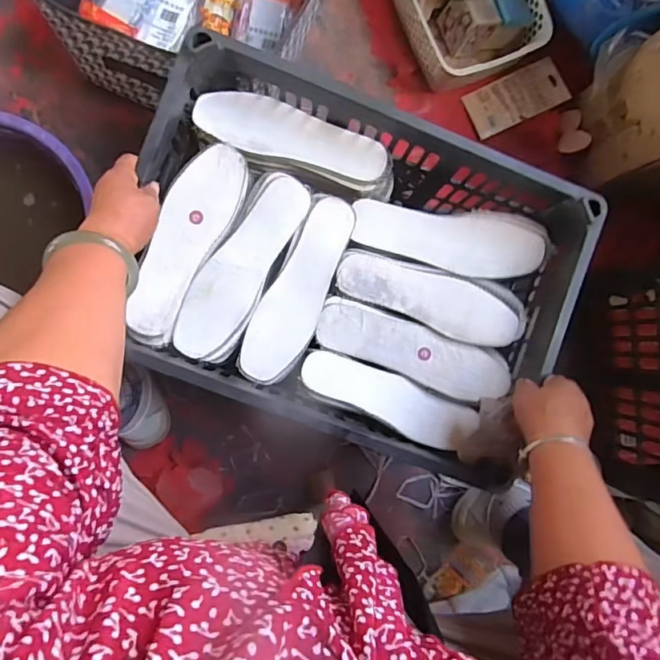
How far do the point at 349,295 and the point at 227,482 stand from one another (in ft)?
1.267

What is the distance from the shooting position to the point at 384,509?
782mm

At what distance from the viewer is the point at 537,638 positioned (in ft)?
1.103

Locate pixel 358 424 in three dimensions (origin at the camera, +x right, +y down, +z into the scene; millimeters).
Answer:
(32, 107, 554)

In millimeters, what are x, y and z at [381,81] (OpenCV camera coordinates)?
(87, -417, 820)

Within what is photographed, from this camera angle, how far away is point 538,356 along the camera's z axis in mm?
548

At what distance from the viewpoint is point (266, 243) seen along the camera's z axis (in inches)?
22.21

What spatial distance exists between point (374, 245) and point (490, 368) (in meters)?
0.203

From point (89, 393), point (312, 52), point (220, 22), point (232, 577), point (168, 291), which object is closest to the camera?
point (232, 577)

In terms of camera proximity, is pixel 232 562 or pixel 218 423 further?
pixel 218 423

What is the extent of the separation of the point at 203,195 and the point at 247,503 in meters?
0.459

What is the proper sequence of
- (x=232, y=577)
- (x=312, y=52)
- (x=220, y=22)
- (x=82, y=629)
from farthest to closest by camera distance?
(x=312, y=52) → (x=220, y=22) → (x=232, y=577) → (x=82, y=629)

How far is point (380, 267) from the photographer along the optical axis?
0.580 meters

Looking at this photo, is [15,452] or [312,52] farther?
[312,52]

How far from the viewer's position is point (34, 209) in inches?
27.25

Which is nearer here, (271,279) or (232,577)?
(232,577)

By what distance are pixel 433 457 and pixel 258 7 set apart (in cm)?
68.6

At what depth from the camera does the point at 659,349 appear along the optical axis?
64.3 centimetres

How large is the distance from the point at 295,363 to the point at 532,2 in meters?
0.703

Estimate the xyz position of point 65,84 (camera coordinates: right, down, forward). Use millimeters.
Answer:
(-411, -381, 758)

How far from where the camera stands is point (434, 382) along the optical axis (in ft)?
1.894

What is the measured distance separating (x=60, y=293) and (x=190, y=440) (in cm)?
44.3

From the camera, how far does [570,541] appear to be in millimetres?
367
